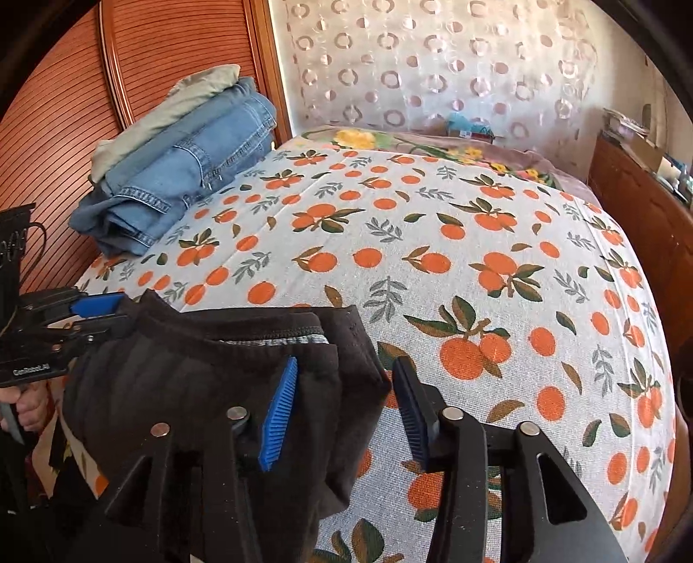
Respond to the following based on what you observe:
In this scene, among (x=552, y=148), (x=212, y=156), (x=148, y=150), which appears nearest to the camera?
(x=148, y=150)

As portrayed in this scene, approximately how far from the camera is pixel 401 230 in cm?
21.1

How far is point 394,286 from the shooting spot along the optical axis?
17.3 cm

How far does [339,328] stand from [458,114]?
1880 mm

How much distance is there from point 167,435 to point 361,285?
142 mm

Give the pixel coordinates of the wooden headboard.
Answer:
(65, 108)

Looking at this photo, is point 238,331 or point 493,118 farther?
point 493,118

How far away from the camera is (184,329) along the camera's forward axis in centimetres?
14.0

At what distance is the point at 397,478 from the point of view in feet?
0.33

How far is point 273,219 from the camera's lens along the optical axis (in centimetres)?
24.3

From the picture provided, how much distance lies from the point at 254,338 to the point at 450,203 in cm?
20.7

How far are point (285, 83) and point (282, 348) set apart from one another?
2.23 m

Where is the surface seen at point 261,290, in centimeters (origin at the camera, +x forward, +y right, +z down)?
(18.5, -5.7, -0.4)

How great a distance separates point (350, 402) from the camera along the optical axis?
0.11 m

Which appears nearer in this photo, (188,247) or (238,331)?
(238,331)

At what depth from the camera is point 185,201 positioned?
25.9cm

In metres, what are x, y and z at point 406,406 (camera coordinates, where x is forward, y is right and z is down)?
(0.085, 0.021, 0.037)

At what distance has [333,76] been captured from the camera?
4.737 feet
